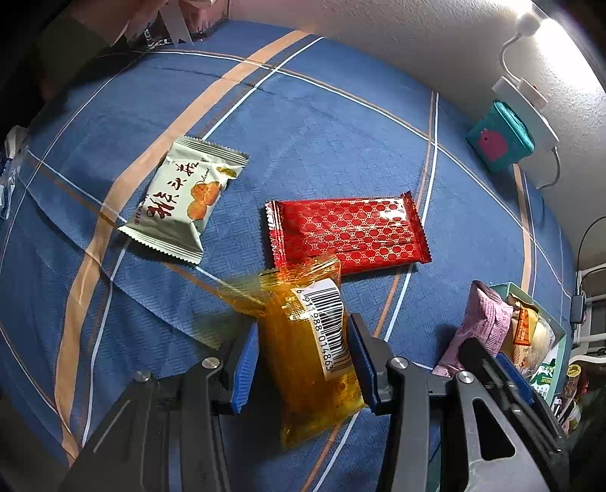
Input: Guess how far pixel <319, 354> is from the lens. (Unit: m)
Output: approximately 0.103 m
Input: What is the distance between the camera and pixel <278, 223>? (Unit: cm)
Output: approximately 15.5 cm
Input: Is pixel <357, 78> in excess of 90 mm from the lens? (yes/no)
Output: yes
